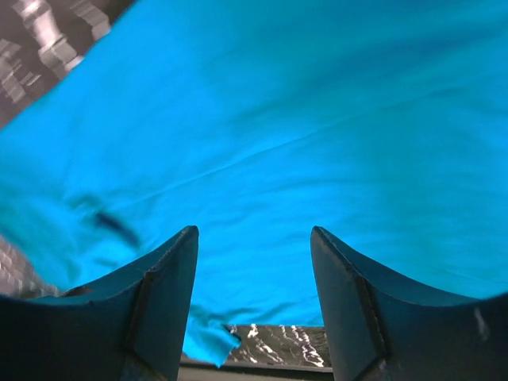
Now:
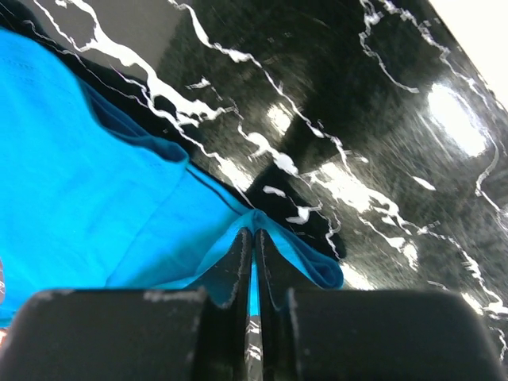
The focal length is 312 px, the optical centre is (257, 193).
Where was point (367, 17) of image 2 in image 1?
out of view
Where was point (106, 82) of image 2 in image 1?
out of view
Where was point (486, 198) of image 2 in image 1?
out of view
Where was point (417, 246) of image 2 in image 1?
out of view
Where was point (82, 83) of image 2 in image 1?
out of view
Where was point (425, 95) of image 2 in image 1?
out of view
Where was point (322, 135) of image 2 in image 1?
out of view
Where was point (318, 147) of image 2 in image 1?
out of view
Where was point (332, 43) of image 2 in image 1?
out of view
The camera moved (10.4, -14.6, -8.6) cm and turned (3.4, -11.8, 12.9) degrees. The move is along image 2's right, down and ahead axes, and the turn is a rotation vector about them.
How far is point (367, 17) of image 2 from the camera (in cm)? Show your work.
Match in image 1: out of view, so can't triangulate
Estimated depth ≈ 10.0 cm
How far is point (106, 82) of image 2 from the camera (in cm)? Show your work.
Match in image 1: out of view, so can't triangulate
Estimated depth ≈ 14.9 cm
